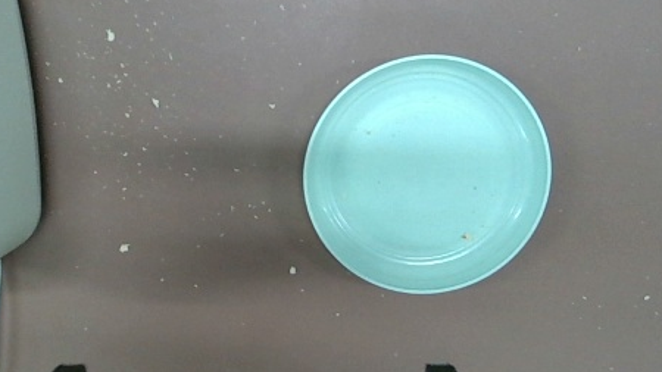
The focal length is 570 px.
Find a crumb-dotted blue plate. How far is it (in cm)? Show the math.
Pixel: (428, 165)
Opposite edges: (340, 260), (514, 87)
Apparent size = √((514 - 340)² + (260 - 87)²) = 245 px
Real size ≈ 20.1 cm
Distance = focal length · real size / apparent size = 570 · 20.1 / 245 = 46.8 cm
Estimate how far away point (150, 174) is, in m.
0.49
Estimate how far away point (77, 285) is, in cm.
52.0
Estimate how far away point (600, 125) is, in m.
0.47
